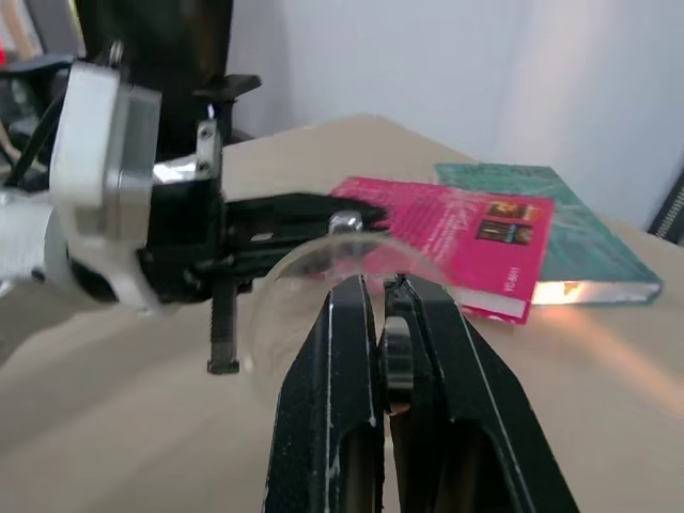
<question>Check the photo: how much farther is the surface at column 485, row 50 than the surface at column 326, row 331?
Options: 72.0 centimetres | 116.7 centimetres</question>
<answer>72.0 centimetres</answer>
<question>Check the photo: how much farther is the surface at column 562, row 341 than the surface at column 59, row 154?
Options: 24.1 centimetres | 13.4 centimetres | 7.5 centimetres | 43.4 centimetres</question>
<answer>24.1 centimetres</answer>
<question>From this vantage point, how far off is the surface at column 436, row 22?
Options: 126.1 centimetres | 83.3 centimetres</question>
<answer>83.3 centimetres</answer>
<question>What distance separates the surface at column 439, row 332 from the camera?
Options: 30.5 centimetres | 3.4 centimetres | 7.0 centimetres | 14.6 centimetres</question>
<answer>7.0 centimetres</answer>
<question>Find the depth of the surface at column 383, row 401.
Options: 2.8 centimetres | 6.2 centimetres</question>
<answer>6.2 centimetres</answer>
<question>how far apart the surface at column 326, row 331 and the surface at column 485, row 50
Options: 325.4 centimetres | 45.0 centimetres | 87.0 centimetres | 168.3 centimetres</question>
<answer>87.0 centimetres</answer>
